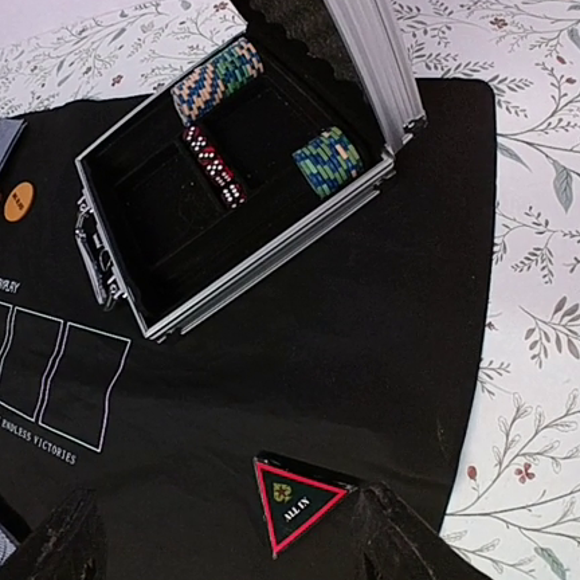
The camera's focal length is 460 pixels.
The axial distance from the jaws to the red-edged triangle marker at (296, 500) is 0.108 meters.
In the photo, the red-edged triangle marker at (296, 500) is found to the right of the gripper.
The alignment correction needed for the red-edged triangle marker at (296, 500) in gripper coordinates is 0.043 meters right and 0.143 meters down.
